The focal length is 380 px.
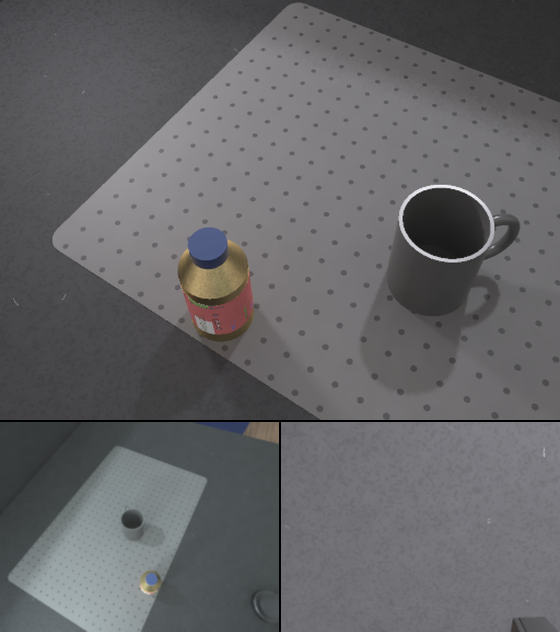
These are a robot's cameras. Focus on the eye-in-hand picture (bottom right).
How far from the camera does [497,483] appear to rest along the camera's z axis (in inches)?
16.40

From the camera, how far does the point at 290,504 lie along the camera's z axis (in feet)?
1.339

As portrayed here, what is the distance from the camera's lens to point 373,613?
0.479 meters

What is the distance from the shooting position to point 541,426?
1.293ft

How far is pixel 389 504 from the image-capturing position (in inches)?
16.42

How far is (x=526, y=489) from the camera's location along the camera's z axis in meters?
0.422

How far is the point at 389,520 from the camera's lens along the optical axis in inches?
16.75
